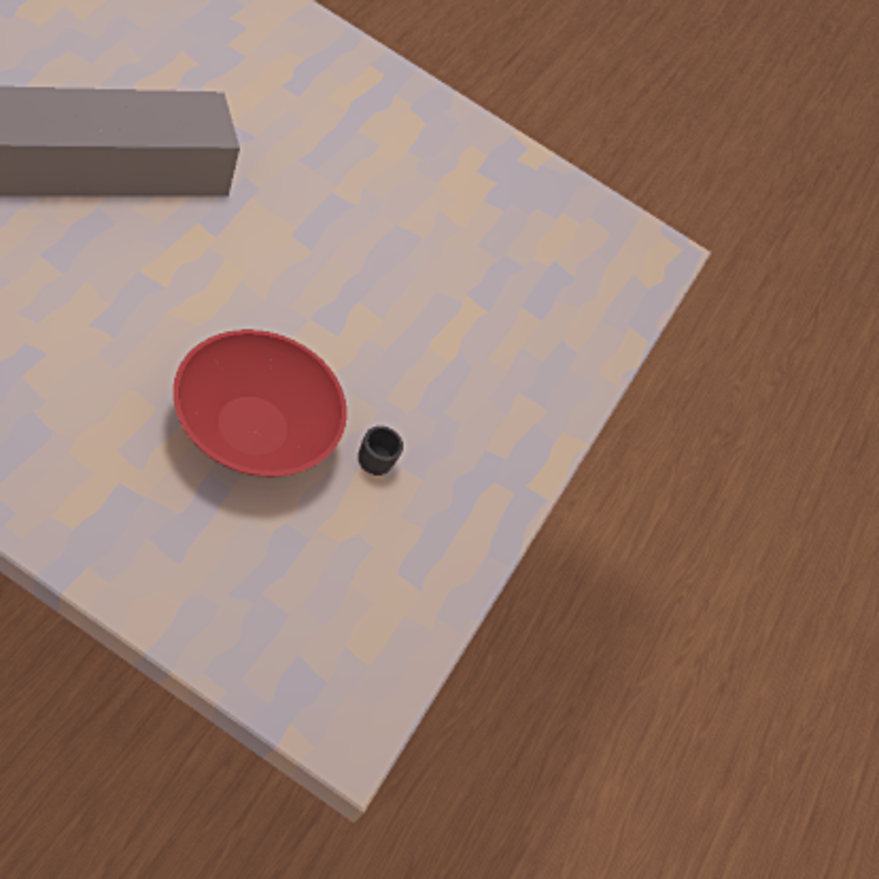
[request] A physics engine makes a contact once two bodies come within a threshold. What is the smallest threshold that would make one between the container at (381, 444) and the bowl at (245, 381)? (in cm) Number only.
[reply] 2.1
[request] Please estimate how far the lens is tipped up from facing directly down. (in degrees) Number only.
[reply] 39
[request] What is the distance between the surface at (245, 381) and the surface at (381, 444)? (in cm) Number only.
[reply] 12.2
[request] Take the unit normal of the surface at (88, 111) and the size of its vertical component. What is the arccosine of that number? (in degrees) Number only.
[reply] 0
